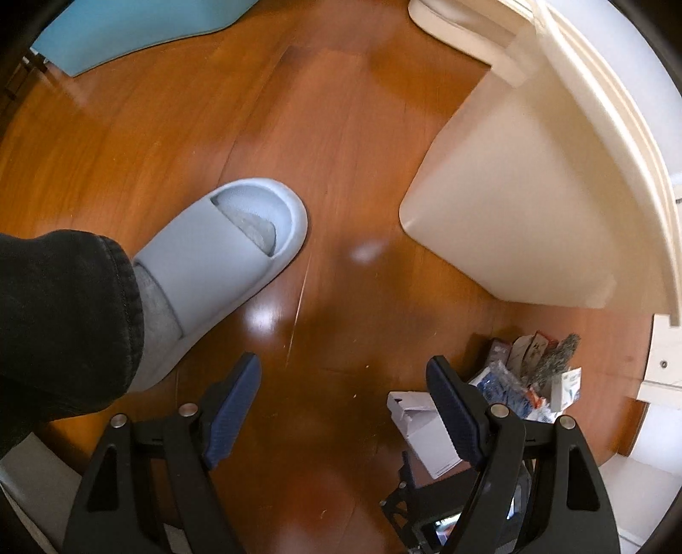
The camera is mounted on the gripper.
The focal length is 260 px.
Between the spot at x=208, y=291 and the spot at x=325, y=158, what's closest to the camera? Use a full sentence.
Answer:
Looking at the spot at x=208, y=291 and the spot at x=325, y=158, what sits nearer the lens is the spot at x=208, y=291.
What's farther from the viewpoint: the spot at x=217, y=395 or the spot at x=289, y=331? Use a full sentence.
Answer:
Of the spot at x=217, y=395 and the spot at x=289, y=331, the more distant from the viewpoint is the spot at x=289, y=331.
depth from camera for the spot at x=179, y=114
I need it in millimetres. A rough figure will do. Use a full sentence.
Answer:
In camera coordinates, the spot at x=179, y=114 has a depth of 248 millimetres.
